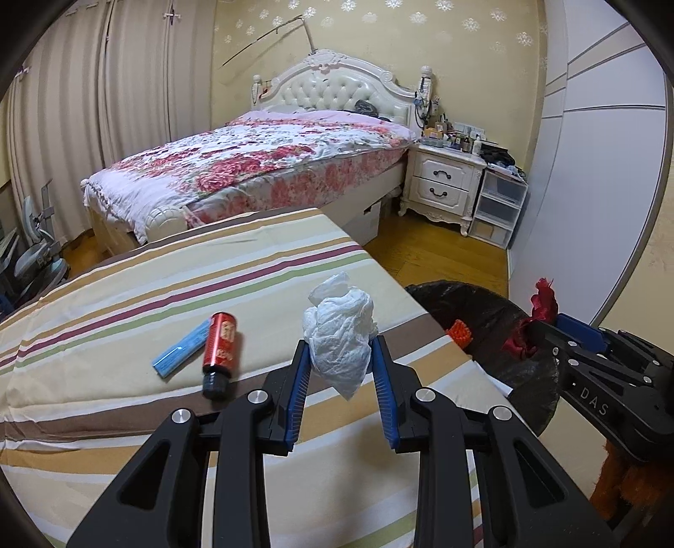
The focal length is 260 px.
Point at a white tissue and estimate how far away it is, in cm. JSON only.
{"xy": [338, 326], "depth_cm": 11.0}
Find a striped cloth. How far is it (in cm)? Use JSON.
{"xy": [132, 315], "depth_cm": 21.2}
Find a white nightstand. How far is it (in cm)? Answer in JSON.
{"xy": [443, 178], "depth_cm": 153.0}
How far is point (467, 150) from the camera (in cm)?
152.7
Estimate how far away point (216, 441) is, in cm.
6.2
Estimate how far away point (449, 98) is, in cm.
150.2
